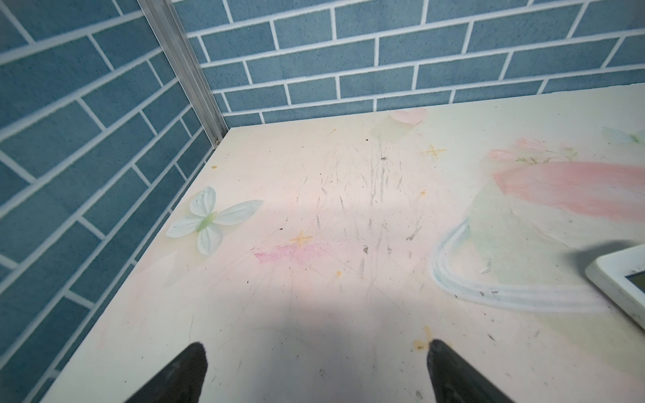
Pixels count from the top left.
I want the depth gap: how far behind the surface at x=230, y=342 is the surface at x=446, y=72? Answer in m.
0.176 m.

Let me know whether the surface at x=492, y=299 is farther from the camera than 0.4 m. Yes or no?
No.

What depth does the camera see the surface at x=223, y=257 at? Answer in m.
0.239 m.

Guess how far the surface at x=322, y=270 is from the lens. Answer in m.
0.207 m.

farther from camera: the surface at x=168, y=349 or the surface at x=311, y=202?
The surface at x=311, y=202.

